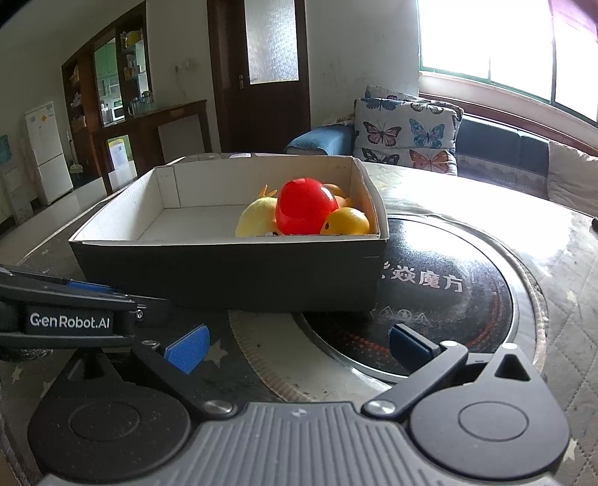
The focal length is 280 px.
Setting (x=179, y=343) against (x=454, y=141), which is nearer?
(x=179, y=343)

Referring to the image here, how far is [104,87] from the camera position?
2.788 metres

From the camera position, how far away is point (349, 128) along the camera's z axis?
150.4 cm

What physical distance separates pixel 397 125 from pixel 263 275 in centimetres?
149.8

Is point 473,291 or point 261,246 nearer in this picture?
point 261,246

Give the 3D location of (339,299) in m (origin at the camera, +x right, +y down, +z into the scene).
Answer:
(0.032, 0.031, 0.209)

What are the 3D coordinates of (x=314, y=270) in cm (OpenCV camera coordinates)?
(1.2, 0.8, 19.1)

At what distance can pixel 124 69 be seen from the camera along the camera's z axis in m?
2.152

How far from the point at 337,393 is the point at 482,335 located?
13.2 centimetres

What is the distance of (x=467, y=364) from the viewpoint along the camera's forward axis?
0.077m

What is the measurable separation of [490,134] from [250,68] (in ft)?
6.592

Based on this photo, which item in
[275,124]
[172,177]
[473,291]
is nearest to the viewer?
[473,291]

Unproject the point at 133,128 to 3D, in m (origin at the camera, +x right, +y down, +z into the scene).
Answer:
(-1.238, -0.985, 1.674)

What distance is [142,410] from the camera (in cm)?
4.9

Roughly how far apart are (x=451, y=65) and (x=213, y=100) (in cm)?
213.7

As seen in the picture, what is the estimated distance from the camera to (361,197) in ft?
0.853

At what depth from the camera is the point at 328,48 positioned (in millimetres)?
1527

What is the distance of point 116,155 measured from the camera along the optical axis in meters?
3.271

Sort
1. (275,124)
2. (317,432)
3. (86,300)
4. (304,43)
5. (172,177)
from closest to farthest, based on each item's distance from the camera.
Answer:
(317,432), (86,300), (172,177), (304,43), (275,124)

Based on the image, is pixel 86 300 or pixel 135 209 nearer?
pixel 86 300

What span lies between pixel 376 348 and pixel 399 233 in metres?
0.171

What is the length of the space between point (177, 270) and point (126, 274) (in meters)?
0.057

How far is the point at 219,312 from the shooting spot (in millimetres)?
223
